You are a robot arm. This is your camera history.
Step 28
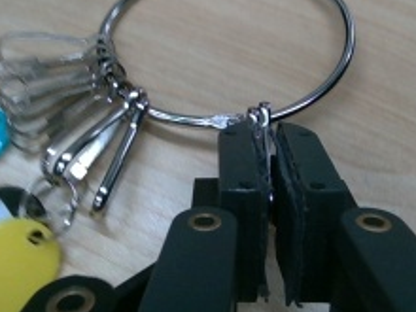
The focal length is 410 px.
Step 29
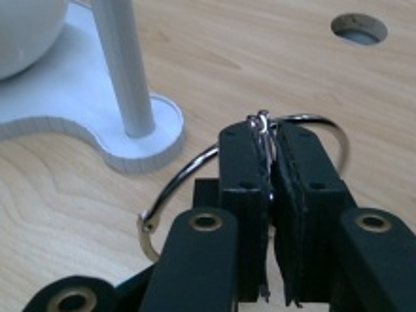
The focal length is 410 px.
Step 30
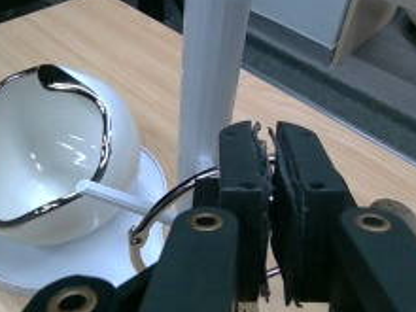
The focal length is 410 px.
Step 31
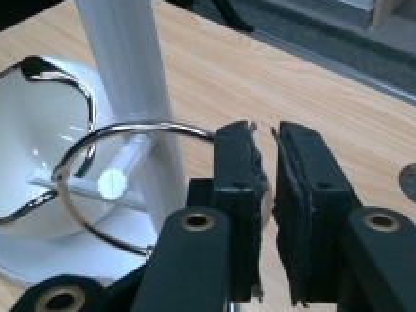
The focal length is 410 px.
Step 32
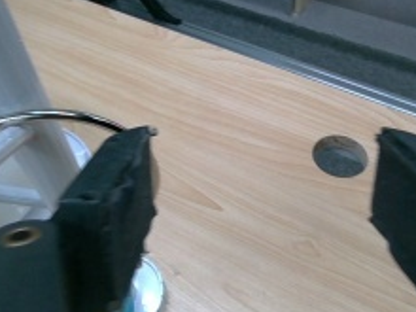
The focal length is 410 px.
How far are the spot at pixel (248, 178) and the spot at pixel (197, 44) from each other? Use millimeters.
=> 206 mm
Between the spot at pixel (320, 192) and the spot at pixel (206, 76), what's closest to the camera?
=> the spot at pixel (320, 192)
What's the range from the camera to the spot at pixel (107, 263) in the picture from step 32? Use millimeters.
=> 72 mm
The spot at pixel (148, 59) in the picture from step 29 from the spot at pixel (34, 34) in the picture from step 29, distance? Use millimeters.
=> 91 mm
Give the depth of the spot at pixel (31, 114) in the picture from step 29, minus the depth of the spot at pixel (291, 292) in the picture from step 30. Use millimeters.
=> 201 mm
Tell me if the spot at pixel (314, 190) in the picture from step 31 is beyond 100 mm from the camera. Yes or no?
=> no
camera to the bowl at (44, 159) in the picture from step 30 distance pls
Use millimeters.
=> 360 mm
